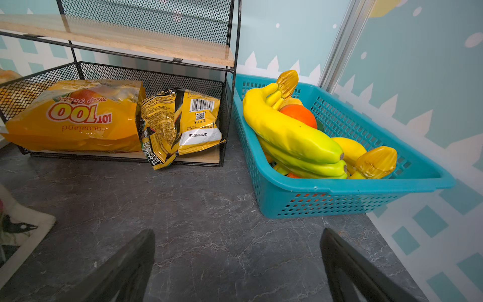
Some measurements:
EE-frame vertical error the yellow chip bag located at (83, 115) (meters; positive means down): -0.017
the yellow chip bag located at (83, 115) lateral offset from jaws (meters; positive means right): -0.205
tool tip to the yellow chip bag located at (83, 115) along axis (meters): 0.160
